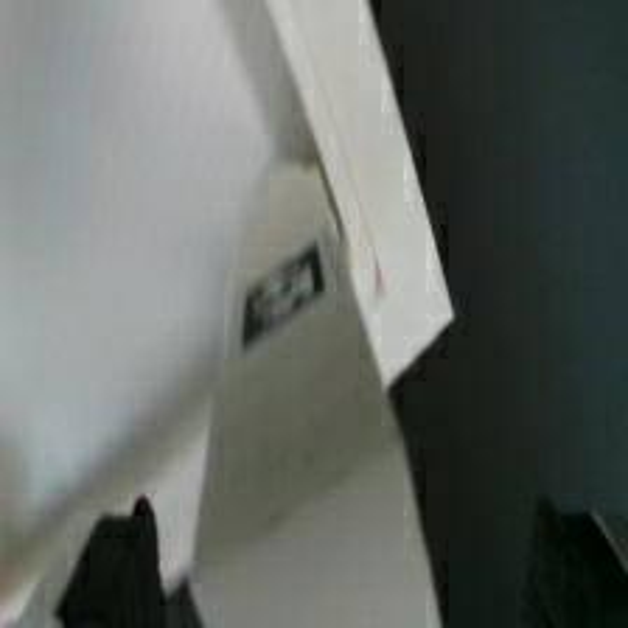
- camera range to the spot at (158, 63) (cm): 17
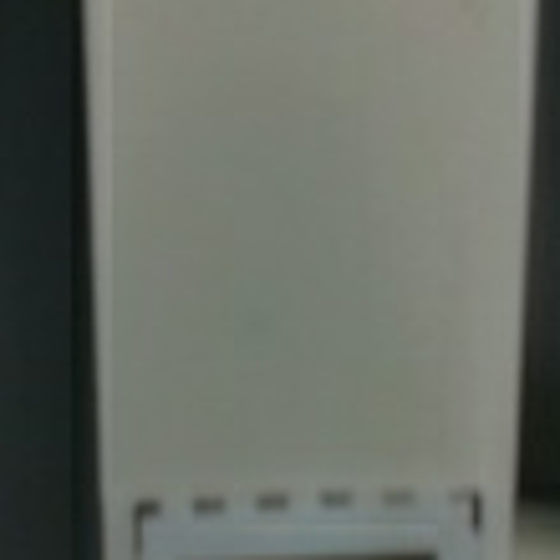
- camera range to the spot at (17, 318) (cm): 15
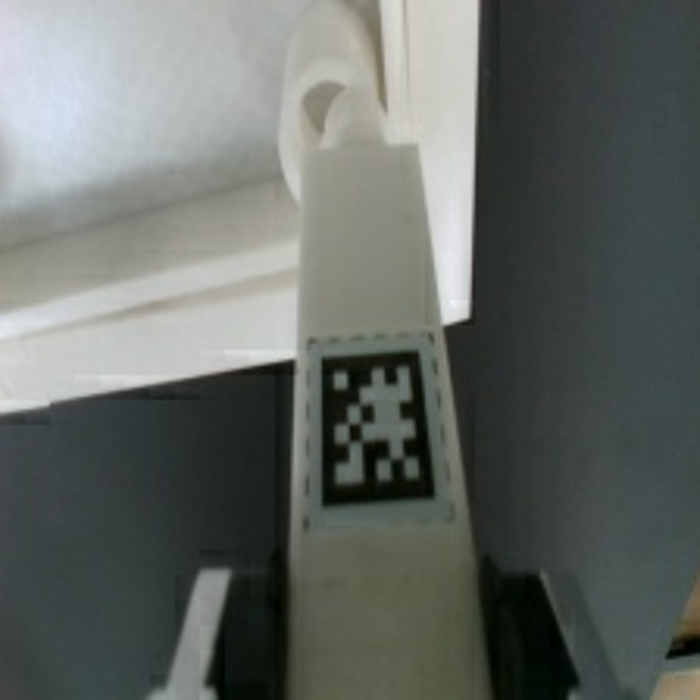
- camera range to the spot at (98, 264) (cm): 19
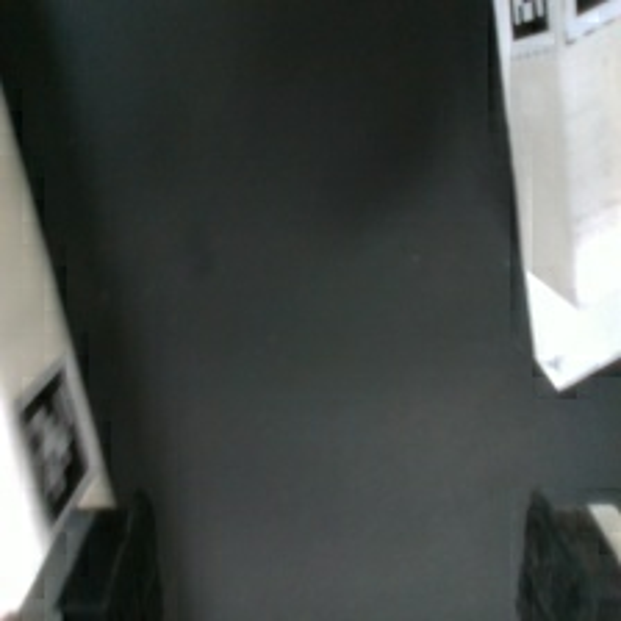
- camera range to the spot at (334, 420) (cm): 15
